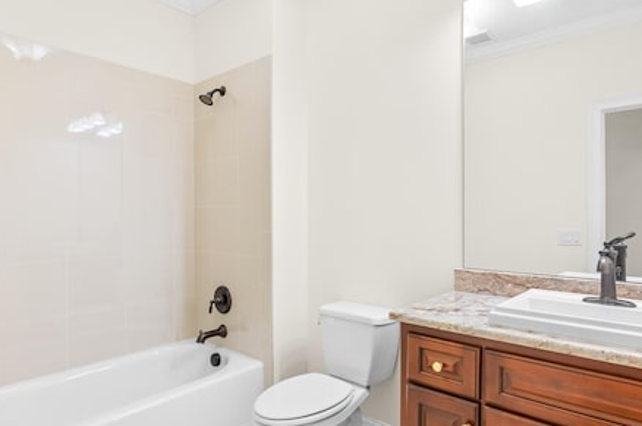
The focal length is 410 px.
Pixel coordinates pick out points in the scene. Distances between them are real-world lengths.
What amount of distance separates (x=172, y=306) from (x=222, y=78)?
4.85ft

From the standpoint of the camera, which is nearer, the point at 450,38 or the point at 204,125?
the point at 450,38

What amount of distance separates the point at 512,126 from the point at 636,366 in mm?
1040

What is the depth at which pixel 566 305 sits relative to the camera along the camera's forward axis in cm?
128

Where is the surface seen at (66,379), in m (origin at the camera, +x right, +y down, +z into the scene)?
(-1.28, 0.85, 2.14)

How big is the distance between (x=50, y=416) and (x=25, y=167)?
1236mm

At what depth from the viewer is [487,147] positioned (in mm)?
1706

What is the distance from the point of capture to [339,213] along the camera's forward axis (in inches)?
89.7

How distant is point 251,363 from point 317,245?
0.75 meters

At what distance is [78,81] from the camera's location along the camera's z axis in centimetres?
229

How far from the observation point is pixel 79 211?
2.29m

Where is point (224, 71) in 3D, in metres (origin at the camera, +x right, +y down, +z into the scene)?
(-0.58, -0.87, 2.55)

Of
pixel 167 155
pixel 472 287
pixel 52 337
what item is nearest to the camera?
pixel 472 287

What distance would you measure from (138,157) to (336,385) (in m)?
1.75

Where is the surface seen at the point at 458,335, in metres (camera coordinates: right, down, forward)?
(0.42, 0.38, 1.21)

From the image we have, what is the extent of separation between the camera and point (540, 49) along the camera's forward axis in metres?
1.59

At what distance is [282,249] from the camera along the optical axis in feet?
7.60

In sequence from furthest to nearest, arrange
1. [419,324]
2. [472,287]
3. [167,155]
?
[167,155] > [472,287] > [419,324]

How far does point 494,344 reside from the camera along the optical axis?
1140 millimetres

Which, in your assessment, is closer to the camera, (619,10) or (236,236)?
(619,10)

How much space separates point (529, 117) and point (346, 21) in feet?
3.77

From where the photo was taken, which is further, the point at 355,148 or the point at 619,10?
the point at 355,148

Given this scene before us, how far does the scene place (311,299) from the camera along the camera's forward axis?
2421mm
